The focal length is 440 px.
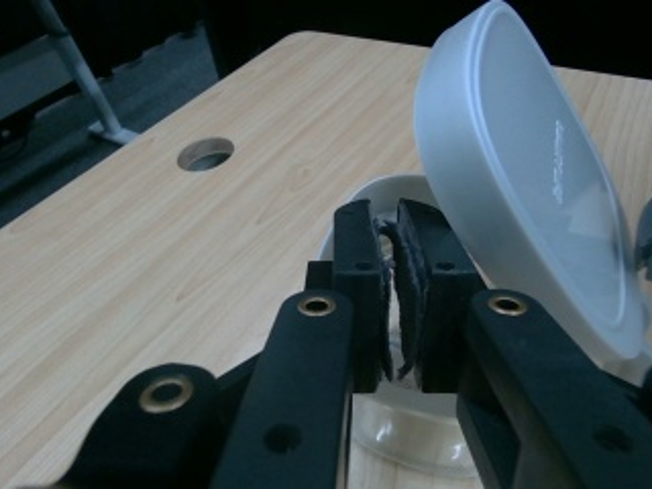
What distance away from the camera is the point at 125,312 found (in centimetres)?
27.5

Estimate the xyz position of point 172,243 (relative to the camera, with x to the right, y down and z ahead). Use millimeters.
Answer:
(-106, -1, 312)

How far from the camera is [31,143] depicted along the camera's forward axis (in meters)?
1.68

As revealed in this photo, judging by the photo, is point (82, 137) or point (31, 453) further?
point (82, 137)

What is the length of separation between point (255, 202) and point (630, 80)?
1.137 ft

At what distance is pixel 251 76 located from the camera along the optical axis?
1.555ft

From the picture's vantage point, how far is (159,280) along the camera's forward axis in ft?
0.95

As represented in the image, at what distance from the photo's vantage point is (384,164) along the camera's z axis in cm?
34.0

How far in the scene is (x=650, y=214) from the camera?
0.11 m

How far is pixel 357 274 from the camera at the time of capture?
84 millimetres

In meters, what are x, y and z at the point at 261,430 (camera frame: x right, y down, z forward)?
(-0.008, 0.022, 0.053)

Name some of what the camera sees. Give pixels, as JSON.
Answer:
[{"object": "lid", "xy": [532, 174]}]

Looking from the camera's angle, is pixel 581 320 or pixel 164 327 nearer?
pixel 581 320

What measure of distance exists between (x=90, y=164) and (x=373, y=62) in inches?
53.64

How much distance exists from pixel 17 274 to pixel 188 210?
12.0cm

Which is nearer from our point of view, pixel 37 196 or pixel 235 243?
pixel 235 243

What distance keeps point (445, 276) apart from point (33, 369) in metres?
0.27

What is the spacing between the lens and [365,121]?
0.39 metres
